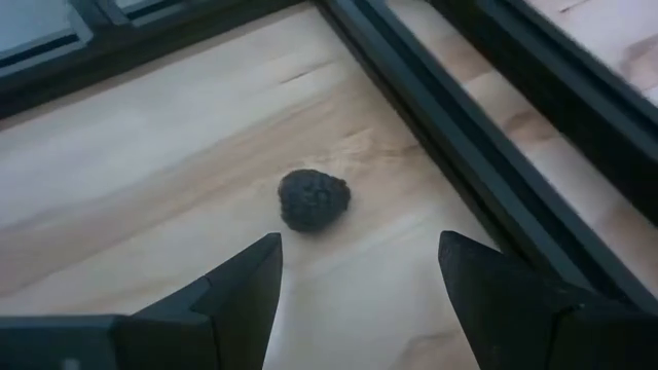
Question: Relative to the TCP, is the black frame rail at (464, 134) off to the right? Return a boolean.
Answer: true

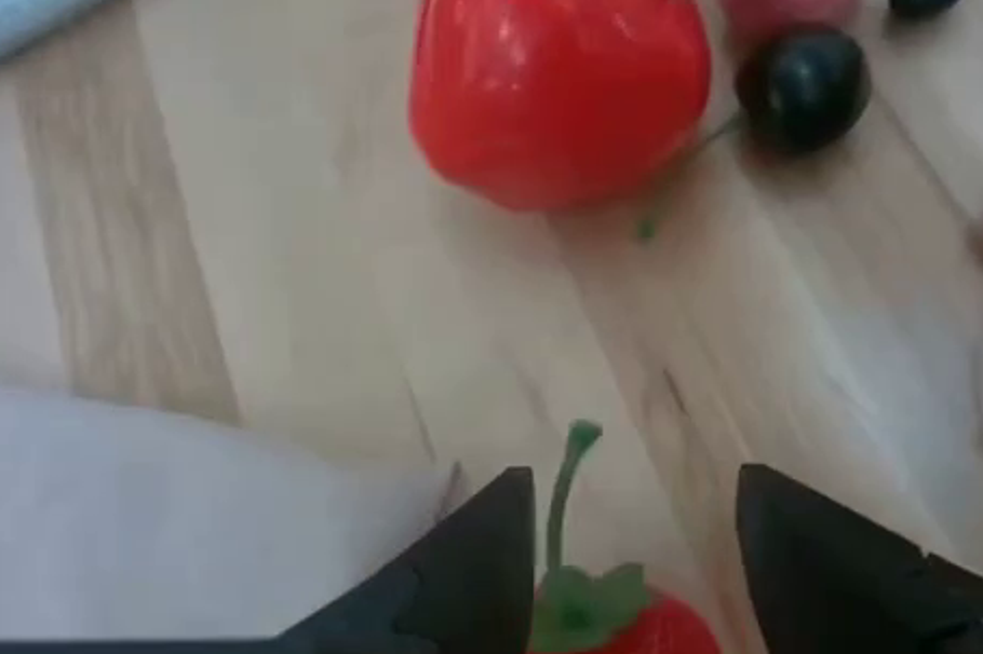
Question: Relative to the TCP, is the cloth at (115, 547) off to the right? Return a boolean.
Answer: false

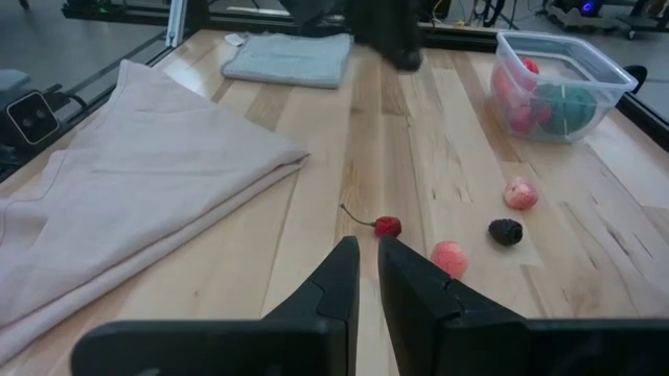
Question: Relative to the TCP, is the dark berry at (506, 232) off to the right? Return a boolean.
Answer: true

